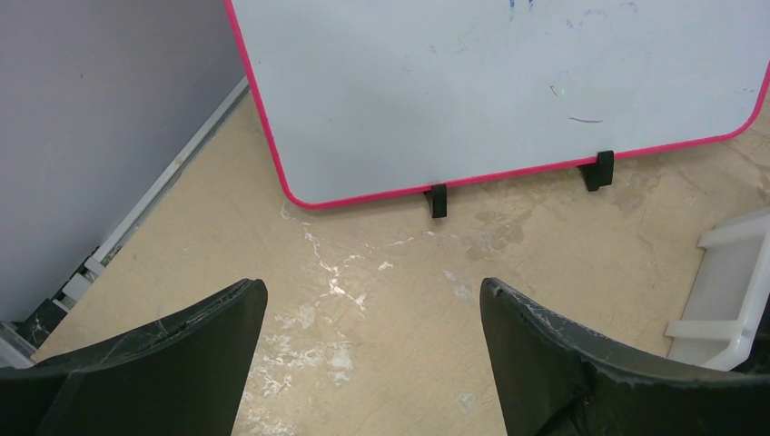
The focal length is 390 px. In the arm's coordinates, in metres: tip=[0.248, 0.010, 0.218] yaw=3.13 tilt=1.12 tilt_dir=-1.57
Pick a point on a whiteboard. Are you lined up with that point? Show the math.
Whiteboard: pixel (420, 93)
Spot straight below the gripper: (384, 317)
Offset right in the picture ≈ 0.029 m
Offset up in the picture ≈ 0.167 m
Picture right, in the arm's axes = (cos(yaw), sin(yaw)) = (cos(3.13), sin(3.13)) = (-1.000, 0.012)
Picture up, in the arm's axes = (-sin(yaw), cos(yaw)) = (-0.012, -1.000)
Move = offset right * picture right + offset up * picture up = 0.029 * (-1.000, 0.012) + 0.167 * (-0.012, -1.000) = (-0.031, -0.167) m
New position = tip + move = (0.248, 0.010) + (-0.031, -0.167) = (0.217, -0.157) m
Distance to move = sqrt((-0.031)^2 + (-0.167)^2) = 0.170 m
Lined up (within 0.02 m)? 0.170 >= 0.02, so no
